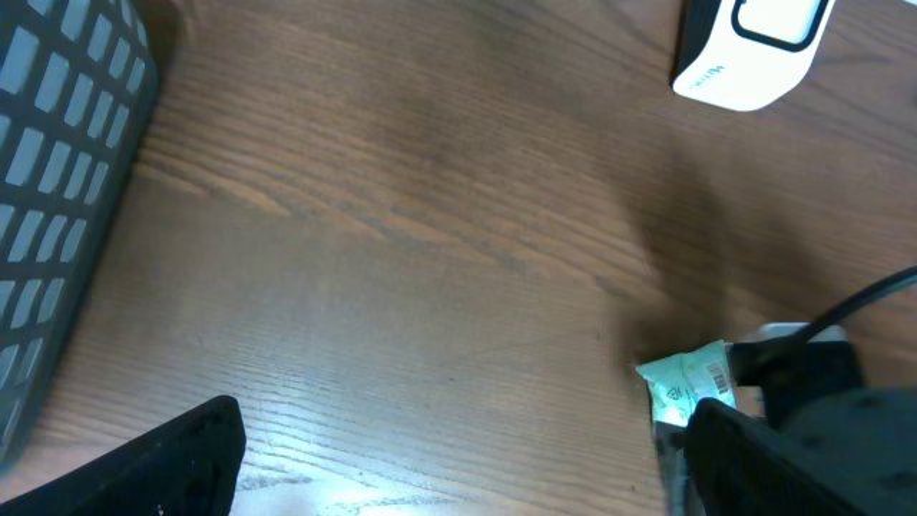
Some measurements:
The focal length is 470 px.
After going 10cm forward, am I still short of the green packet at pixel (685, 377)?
yes
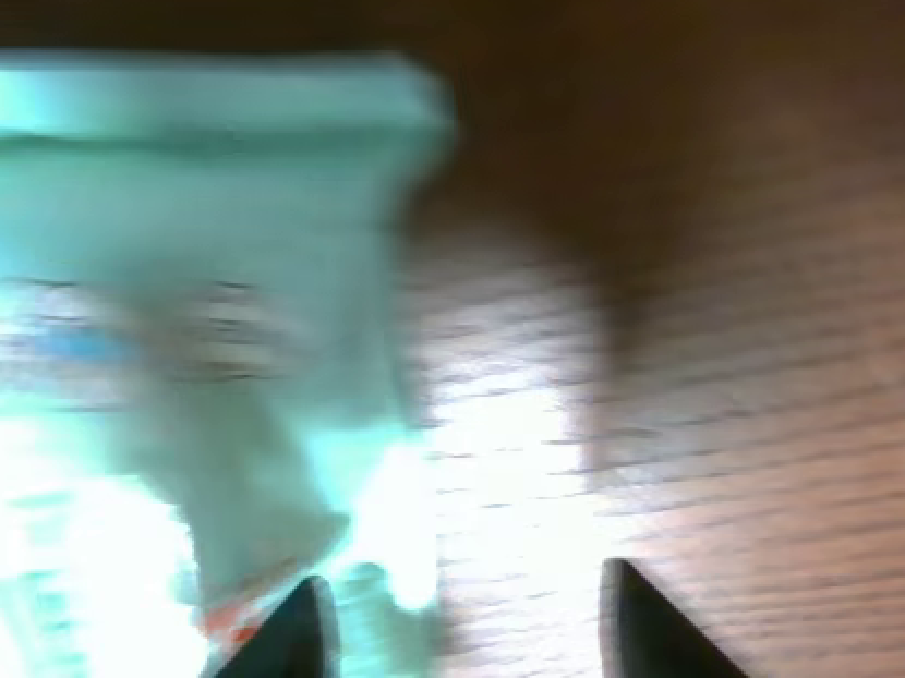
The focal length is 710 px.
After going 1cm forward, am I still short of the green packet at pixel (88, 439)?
yes
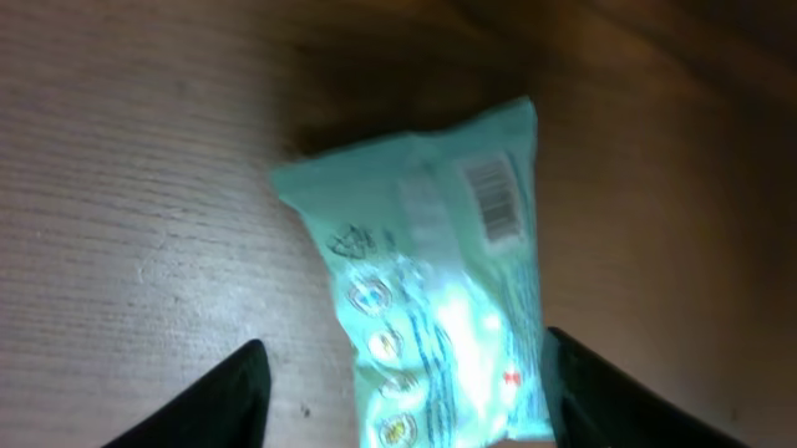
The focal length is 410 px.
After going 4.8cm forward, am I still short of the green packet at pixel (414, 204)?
no
